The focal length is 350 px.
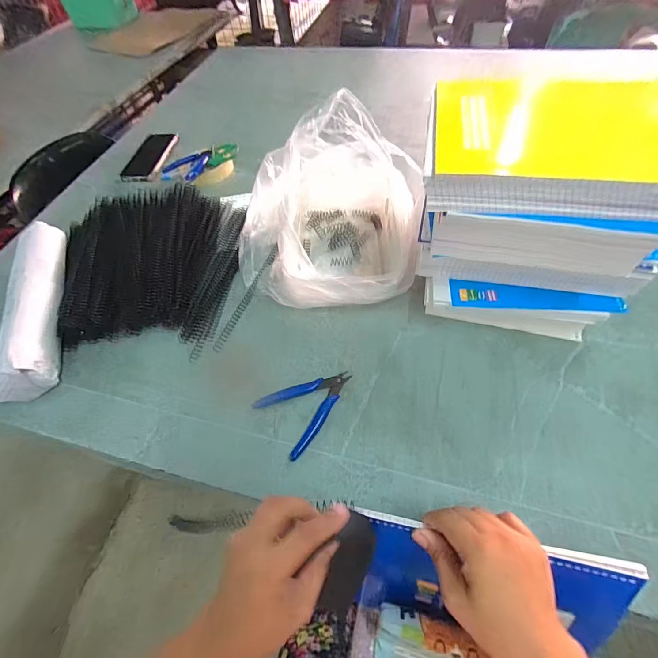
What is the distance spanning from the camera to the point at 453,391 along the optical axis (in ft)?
1.385

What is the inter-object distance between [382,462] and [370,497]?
0.126ft

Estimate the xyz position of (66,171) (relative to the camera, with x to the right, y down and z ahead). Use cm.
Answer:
(-77.3, -46.3, 101.7)

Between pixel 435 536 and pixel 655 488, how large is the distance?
0.254 m

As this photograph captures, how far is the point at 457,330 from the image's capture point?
0.467 metres

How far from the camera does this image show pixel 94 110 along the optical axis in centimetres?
134.7

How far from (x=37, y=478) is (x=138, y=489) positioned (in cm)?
42.4

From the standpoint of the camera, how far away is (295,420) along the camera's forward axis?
1.373ft

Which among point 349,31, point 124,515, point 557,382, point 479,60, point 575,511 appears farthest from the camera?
point 349,31

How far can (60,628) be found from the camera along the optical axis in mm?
1080

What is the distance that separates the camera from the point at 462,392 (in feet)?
1.379

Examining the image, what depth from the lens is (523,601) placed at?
0.768 ft

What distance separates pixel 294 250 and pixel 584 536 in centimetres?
44.1

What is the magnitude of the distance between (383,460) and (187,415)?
0.807ft

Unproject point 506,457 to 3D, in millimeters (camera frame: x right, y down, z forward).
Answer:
(194, 141, 378)

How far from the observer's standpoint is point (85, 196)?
2.381 ft

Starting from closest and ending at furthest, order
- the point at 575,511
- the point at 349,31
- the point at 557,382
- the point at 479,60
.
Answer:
1. the point at 575,511
2. the point at 557,382
3. the point at 479,60
4. the point at 349,31

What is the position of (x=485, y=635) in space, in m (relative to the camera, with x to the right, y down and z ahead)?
(0.107, 0.209, 0.236)

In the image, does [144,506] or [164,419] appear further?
[144,506]

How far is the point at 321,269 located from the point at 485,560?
41.6cm

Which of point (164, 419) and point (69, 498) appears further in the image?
point (69, 498)

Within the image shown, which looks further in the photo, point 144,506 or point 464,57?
point 144,506

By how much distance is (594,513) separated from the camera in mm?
344
